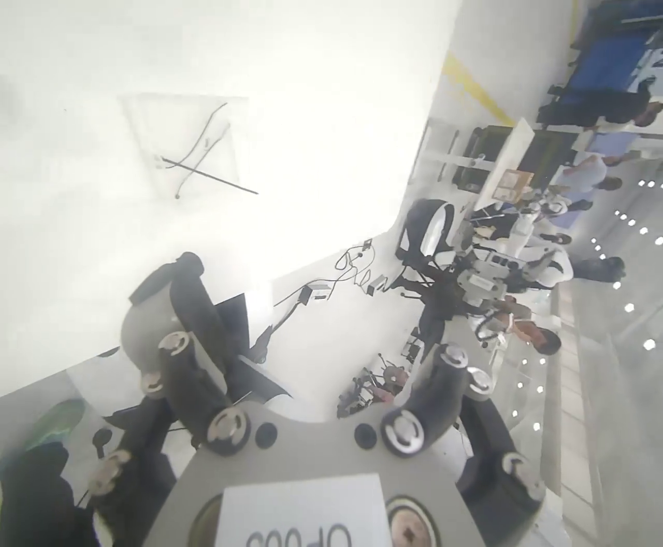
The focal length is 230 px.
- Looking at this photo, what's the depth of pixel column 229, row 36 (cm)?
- Somewhere near 21.7 cm.
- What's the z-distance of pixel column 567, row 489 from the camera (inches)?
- Approximately 152.2 in.
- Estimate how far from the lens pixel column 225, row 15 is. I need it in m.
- Roughly 0.209 m.
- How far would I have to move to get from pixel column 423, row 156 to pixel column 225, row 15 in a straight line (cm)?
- I'd say 218.9 cm.
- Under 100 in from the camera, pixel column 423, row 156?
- Yes.
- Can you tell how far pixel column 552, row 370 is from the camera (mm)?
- It's 4924 mm away.
